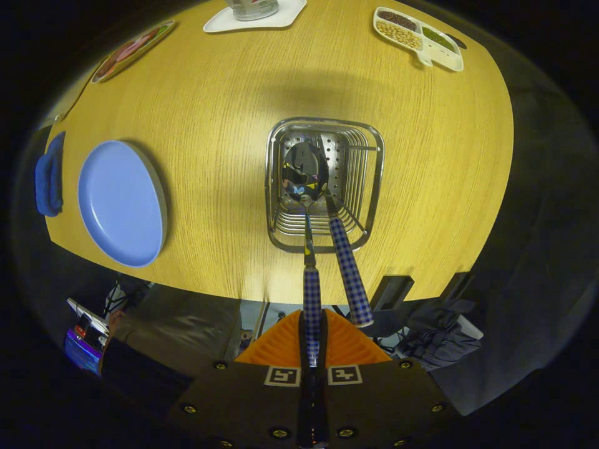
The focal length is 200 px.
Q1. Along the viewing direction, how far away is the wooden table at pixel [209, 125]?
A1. 7.9 in

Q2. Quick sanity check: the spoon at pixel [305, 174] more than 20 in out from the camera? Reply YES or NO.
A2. NO

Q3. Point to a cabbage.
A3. Not in view

